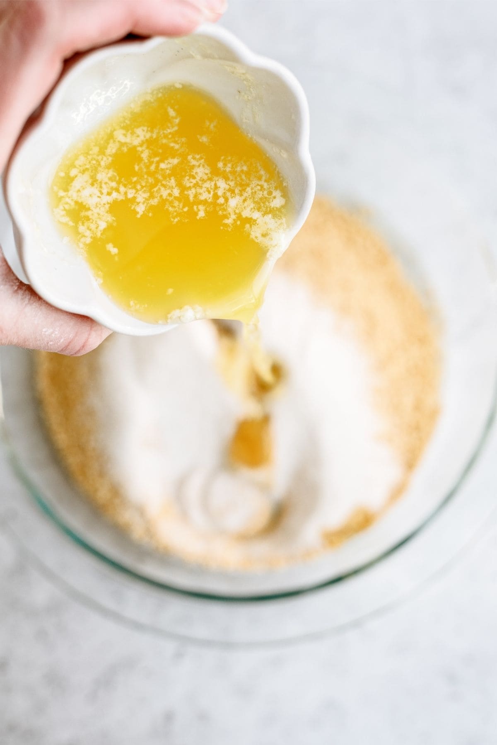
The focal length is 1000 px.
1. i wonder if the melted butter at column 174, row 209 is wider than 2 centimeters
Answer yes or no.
yes
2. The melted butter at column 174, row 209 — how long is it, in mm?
About 80 millimeters.
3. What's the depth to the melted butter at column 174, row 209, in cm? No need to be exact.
Maybe 27 centimeters.
